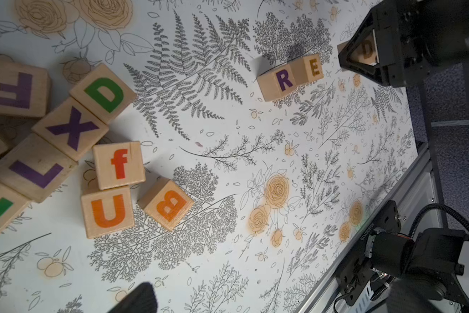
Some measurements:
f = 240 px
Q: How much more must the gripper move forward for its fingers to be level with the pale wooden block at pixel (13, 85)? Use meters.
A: 0.082 m
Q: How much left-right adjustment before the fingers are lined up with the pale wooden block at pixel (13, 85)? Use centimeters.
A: 15.1 cm left
